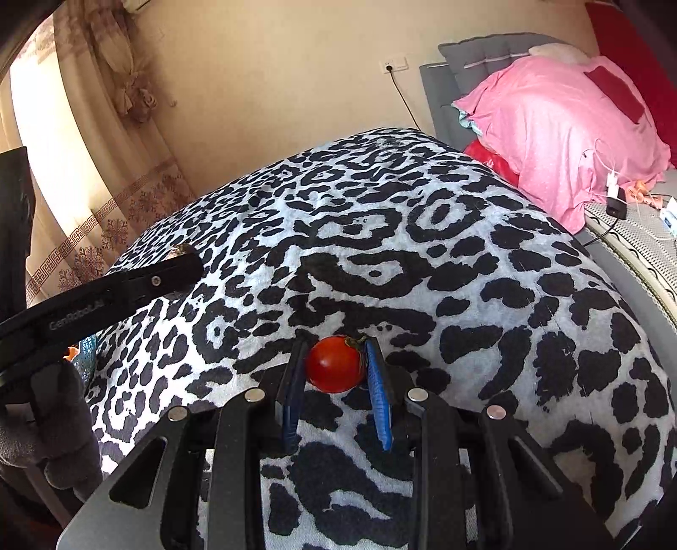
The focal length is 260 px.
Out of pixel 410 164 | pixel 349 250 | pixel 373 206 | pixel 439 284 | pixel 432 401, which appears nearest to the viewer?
pixel 432 401

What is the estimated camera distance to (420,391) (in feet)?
0.249

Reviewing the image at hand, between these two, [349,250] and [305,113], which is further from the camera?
[305,113]

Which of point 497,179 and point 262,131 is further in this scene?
point 262,131

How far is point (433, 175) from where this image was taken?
262 millimetres

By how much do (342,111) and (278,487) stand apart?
171.5cm

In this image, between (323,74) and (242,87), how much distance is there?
1.636 feet

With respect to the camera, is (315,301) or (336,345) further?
(315,301)

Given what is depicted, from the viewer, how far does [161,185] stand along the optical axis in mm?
1277

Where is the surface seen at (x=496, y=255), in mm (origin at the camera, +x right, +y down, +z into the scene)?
(115, -17, 161)

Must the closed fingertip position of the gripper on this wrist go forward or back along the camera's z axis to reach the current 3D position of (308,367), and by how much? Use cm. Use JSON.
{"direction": "back", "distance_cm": 1.8}

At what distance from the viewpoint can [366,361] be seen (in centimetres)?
11.3

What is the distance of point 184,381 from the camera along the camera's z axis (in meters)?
0.175

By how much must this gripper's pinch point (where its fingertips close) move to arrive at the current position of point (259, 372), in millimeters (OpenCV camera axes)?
(-53, 26, 33)

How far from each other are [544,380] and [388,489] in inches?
3.68

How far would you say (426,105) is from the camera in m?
1.345

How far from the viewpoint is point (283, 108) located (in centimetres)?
132.9

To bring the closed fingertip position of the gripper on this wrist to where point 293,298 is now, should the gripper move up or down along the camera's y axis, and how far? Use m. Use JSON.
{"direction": "up", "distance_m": 0.022}

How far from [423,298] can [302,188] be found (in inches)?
10.06

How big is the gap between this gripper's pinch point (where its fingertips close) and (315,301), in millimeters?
68

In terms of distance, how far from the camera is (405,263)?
189mm

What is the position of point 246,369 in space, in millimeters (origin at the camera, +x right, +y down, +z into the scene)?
(-63, 63, 167)

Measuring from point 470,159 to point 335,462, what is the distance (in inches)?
13.19

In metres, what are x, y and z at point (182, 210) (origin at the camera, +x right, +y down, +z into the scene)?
(-0.360, -0.160, 0.518)

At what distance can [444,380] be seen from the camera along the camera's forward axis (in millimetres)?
120

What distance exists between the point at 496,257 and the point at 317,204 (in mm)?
203

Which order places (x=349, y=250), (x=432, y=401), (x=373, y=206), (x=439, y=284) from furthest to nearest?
(x=373, y=206), (x=349, y=250), (x=439, y=284), (x=432, y=401)
